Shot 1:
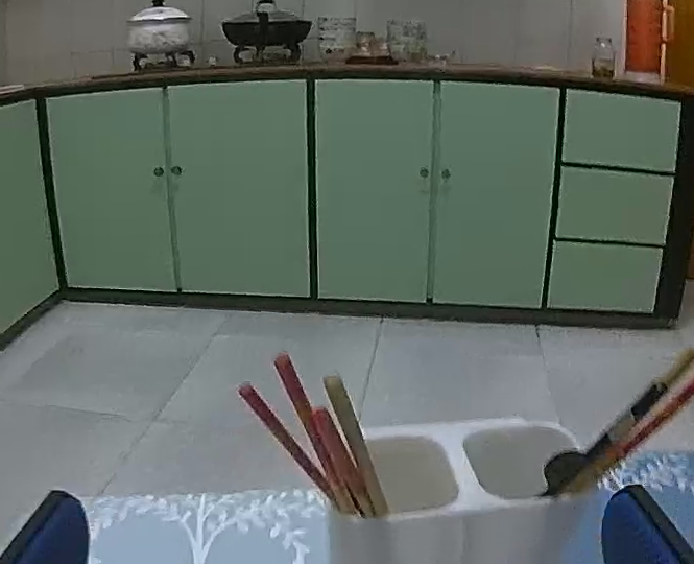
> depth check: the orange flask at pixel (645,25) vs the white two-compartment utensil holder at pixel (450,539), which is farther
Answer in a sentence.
Comparing the orange flask at pixel (645,25) with the white two-compartment utensil holder at pixel (450,539), the object at greater depth is the orange flask.
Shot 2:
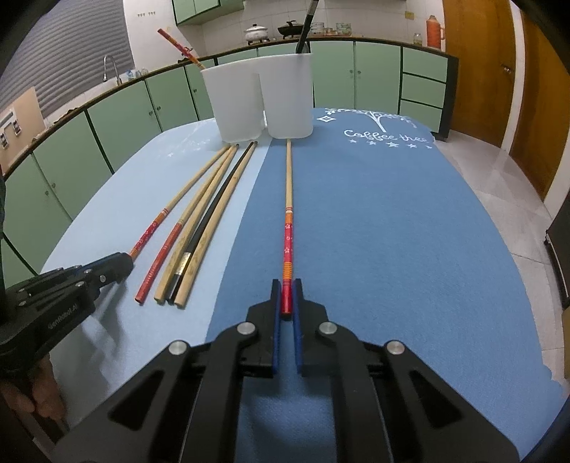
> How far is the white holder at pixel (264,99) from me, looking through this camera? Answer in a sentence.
Looking through the camera, the white holder at pixel (264,99) is about 0.8 feet away.
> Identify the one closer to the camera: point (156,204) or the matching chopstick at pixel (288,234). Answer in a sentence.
In the comparison between point (156,204) and the matching chopstick at pixel (288,234), the closer to the camera is the matching chopstick at pixel (288,234).
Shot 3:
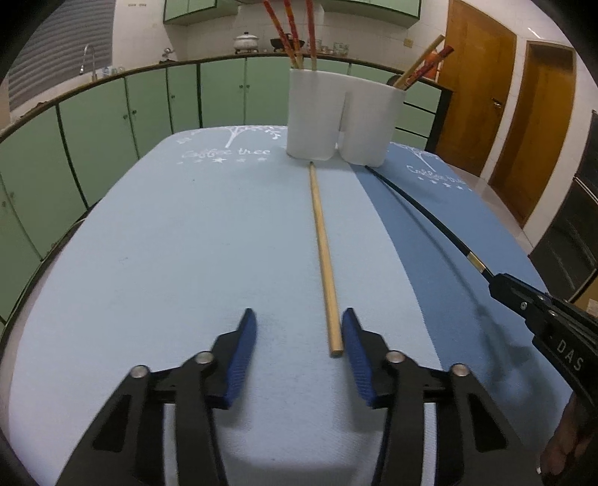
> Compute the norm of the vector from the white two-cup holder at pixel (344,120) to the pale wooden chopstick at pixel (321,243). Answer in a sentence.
Between the white two-cup holder at pixel (344,120) and the pale wooden chopstick at pixel (321,243), the distance is 0.6 feet.
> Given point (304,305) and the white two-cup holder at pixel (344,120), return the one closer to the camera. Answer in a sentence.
Between point (304,305) and the white two-cup holder at pixel (344,120), the one more in the foreground is point (304,305).
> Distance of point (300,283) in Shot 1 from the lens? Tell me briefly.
Point (300,283) in Shot 1 is at a depth of 6.7 feet.
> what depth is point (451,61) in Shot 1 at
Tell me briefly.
Point (451,61) in Shot 1 sits 6.7 feet from the camera.
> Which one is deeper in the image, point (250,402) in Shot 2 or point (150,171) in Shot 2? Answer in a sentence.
Of the pair point (150,171) in Shot 2 and point (250,402) in Shot 2, the one farther out is point (150,171) in Shot 2.
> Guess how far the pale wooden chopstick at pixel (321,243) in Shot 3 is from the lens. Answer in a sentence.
From the lens, the pale wooden chopstick at pixel (321,243) in Shot 3 is about 0.6 feet away.
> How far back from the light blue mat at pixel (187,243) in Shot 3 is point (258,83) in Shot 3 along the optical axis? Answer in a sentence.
The depth of point (258,83) in Shot 3 exceeds that of the light blue mat at pixel (187,243) in Shot 3 by 4.3 feet.
